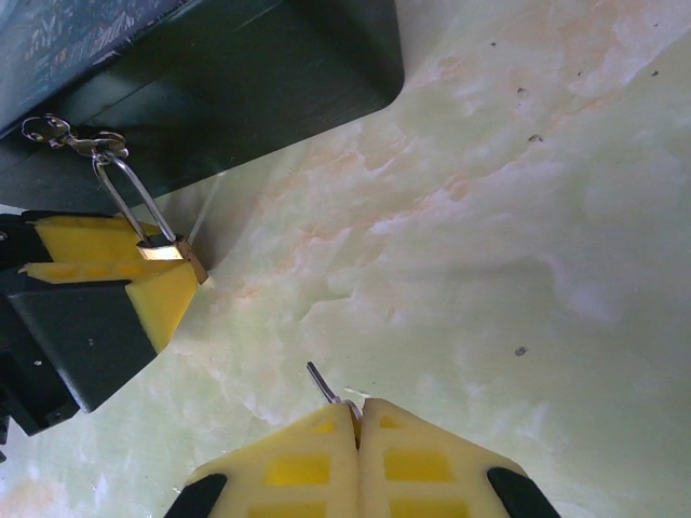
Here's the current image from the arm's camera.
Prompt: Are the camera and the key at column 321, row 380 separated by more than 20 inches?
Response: no

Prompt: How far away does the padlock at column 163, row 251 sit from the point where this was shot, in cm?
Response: ~20.2 centimeters

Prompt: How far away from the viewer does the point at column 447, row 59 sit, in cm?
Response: ~16.4 centimeters

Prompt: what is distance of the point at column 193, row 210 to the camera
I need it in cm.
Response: ~23.0 centimeters

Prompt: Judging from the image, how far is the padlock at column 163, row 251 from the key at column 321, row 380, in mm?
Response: ~99 millimeters

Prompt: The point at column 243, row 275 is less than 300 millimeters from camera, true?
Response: yes

